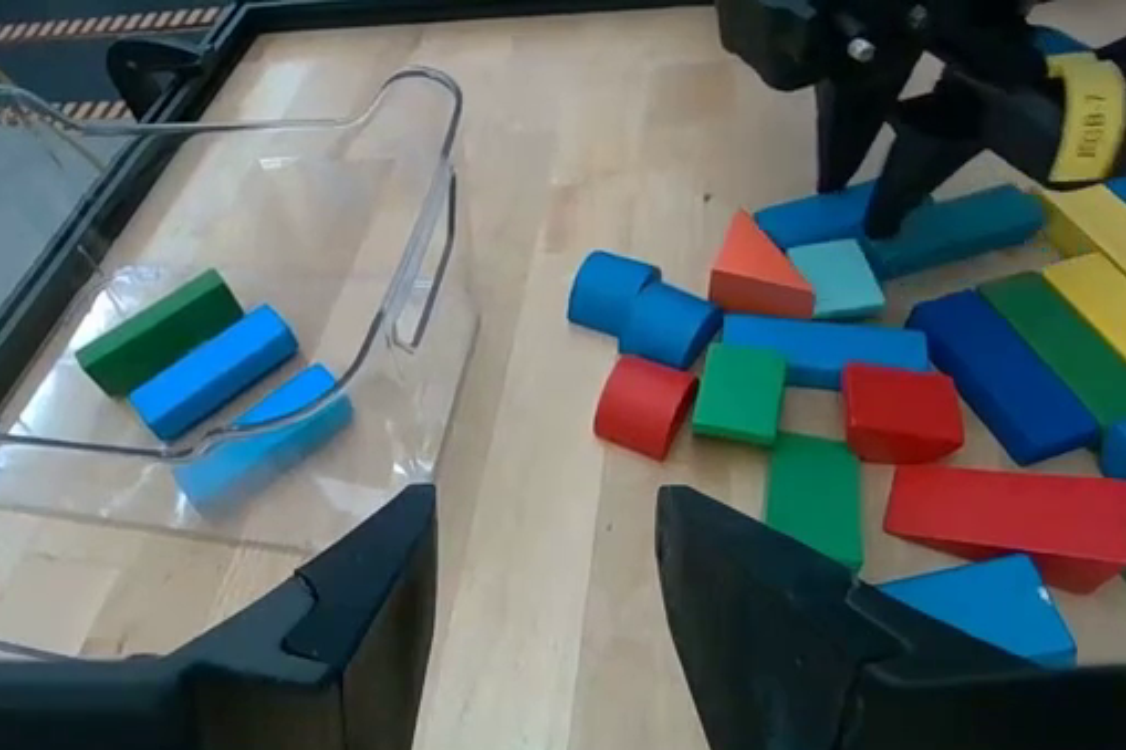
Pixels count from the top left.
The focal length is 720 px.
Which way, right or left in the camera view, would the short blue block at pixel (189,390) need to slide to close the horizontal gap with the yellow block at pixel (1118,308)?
right

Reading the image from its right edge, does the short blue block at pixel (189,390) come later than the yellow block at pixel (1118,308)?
yes

